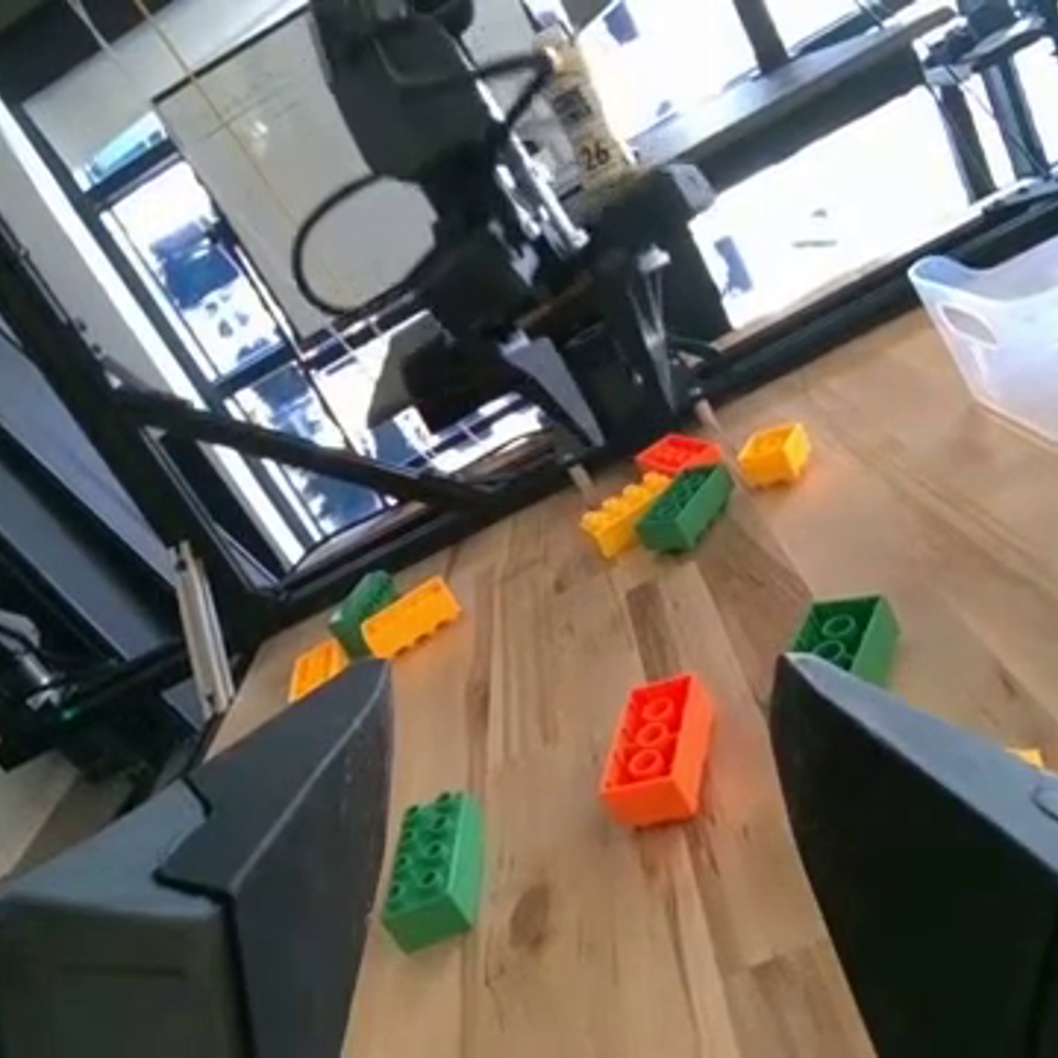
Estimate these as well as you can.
The green block at 430,912 is at a depth of 37 centimeters.
A grasp on the orange block at 650,774 requires a jaw opening of about 4 centimeters.
The estimated depth of the yellow-orange block at 421,612 from the camera is 65 centimeters.
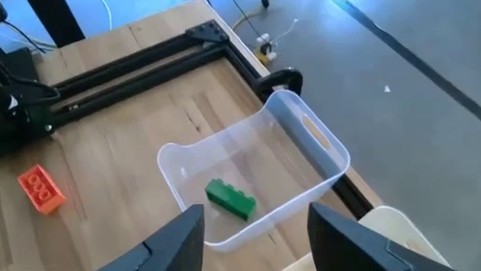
The green block at 228,197 is at a depth of 37 centimeters.
A grasp on the orange-red block at 38,186 requires a jaw opening of about 4 centimeters.
The estimated depth of the orange-red block at 38,186 from the camera is 41 centimeters.
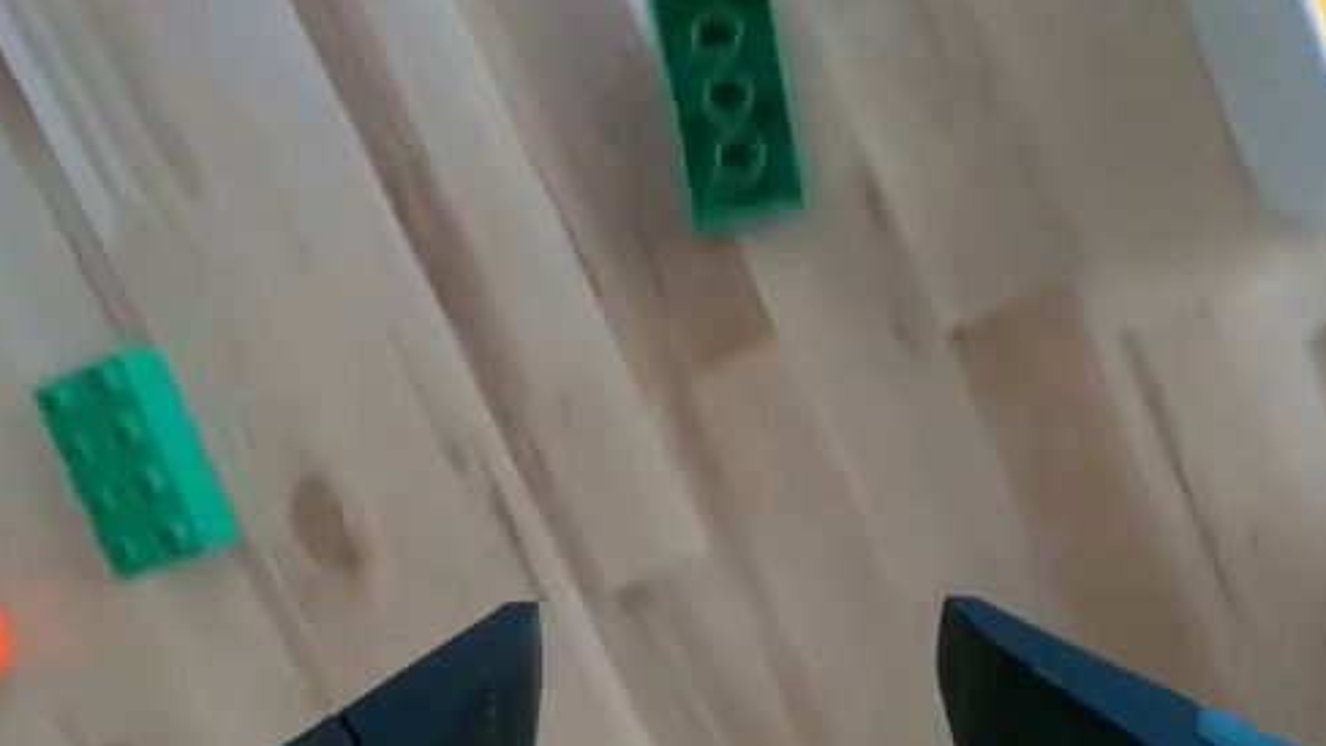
The green block at 112,404 is at a depth of 26 centimeters.
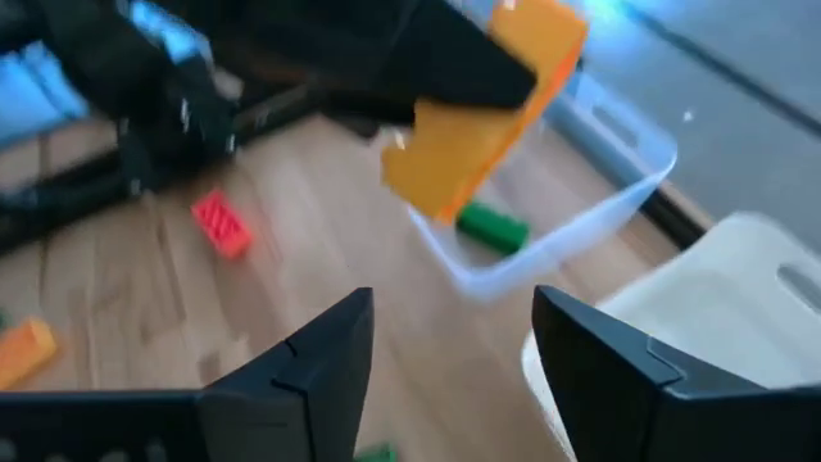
The red block at 221,223 is at a depth of 41 centimeters.
